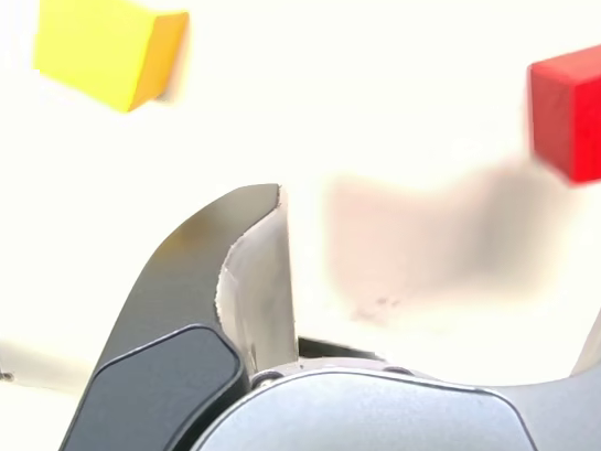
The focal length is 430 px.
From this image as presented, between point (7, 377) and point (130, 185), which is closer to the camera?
point (130, 185)

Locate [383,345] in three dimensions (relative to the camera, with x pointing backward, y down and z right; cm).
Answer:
(-26.4, 7.3, 5.0)

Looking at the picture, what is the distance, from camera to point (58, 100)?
0.205 metres

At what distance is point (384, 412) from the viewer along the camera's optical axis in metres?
0.055

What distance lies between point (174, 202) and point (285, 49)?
9.7 centimetres

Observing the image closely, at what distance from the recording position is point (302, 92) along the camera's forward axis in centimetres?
19.4

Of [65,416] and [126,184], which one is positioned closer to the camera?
[126,184]

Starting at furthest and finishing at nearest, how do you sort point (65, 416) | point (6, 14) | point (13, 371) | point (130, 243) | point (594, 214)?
point (65, 416) > point (13, 371) > point (130, 243) > point (594, 214) > point (6, 14)

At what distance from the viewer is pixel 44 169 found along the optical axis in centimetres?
22.4

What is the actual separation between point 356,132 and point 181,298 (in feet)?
0.469

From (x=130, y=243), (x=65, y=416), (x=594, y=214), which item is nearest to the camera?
(x=594, y=214)

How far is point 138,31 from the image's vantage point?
0.151 metres

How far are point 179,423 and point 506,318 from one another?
0.231 metres

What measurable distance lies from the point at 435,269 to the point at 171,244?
17.5 cm

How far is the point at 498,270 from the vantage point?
231 millimetres

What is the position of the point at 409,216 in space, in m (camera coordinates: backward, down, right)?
(-0.220, -0.004, 0.055)

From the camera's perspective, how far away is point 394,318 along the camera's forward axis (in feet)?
0.828

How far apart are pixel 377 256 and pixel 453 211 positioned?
4.5cm

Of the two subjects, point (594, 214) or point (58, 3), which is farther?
point (594, 214)

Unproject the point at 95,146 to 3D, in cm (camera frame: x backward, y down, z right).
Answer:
(-21.5, -4.1, -10.5)

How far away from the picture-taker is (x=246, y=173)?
8.49 inches

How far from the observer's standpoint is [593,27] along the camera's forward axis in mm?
173

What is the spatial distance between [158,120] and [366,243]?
0.401 ft
